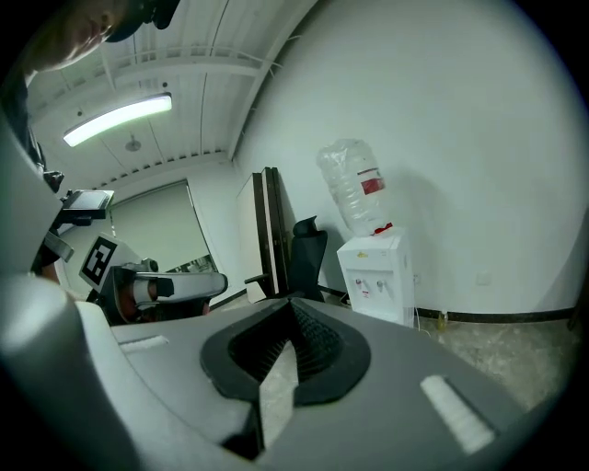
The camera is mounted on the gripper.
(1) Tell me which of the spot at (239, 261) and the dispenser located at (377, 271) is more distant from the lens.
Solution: The spot at (239, 261) lies farther out.
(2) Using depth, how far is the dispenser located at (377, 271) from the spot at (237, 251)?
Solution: I get 2.31m.
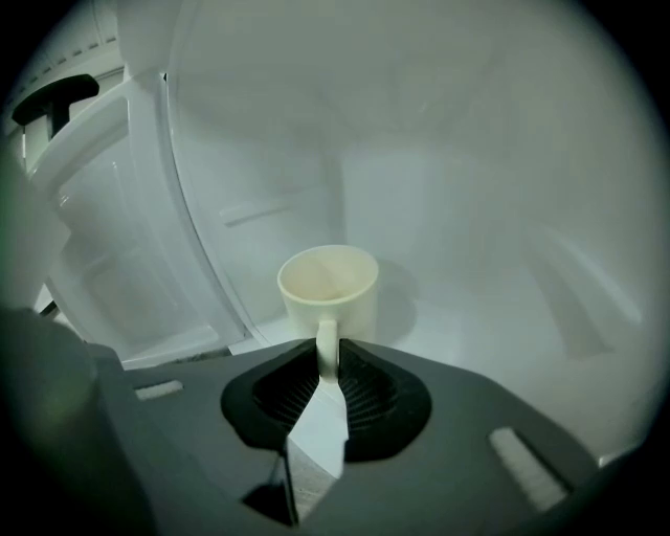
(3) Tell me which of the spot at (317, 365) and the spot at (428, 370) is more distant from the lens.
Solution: The spot at (317, 365) lies farther out.
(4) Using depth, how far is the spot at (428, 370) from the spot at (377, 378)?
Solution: I get 0.03m.
